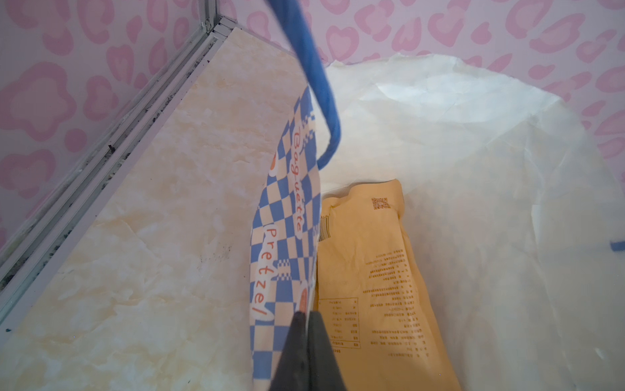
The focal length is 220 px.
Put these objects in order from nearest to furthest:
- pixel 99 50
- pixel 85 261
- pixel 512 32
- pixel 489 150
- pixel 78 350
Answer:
pixel 489 150, pixel 78 350, pixel 85 261, pixel 99 50, pixel 512 32

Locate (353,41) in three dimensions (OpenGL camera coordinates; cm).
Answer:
(8.8, 31.3, -49.4)

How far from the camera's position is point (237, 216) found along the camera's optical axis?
34.0 cm

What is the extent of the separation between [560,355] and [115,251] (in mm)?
437

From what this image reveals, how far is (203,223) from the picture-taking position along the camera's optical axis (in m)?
0.321

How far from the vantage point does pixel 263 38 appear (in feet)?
1.732

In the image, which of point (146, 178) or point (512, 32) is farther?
point (512, 32)

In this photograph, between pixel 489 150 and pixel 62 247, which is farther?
pixel 62 247

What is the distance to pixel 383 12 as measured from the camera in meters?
0.440

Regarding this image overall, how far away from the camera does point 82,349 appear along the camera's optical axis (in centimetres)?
23.4

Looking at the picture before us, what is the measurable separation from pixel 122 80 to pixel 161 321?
1.173 feet

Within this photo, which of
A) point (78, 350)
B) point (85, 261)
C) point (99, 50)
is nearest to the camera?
point (78, 350)

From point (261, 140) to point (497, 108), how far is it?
331 millimetres

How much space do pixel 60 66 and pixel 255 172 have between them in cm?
26.4

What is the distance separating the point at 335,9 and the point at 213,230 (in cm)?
46.0

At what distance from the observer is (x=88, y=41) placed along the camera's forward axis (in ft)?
0.939

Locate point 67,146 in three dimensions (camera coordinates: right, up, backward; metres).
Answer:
(-0.351, 0.065, -0.310)

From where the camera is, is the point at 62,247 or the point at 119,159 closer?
the point at 62,247

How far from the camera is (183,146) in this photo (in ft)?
1.154

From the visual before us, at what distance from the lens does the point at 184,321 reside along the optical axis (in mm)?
272

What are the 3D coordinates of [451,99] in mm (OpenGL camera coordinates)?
(94, 61, -155)

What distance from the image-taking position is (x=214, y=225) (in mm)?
324

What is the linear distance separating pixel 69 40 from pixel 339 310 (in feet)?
1.441
